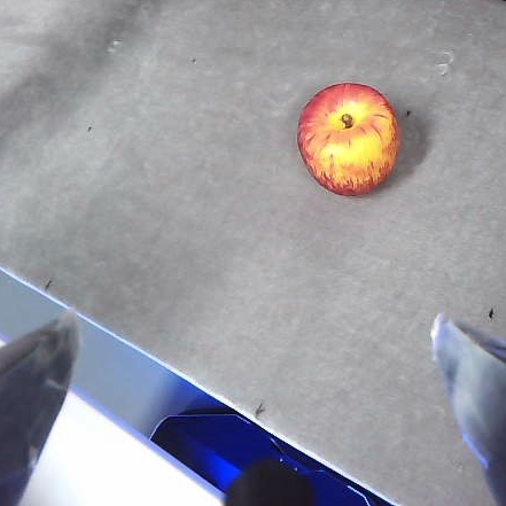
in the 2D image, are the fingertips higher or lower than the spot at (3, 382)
The fingertips are higher in the 2D image.
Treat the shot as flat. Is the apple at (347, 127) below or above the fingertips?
The apple at (347, 127) appears above the fingertips in the shot.
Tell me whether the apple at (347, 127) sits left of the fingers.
No.
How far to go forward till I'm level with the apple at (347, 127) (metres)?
Ignoring sideways offset, the apple at (347, 127) is ahead of the fingertips along the gripper's axis by 0.236 m.
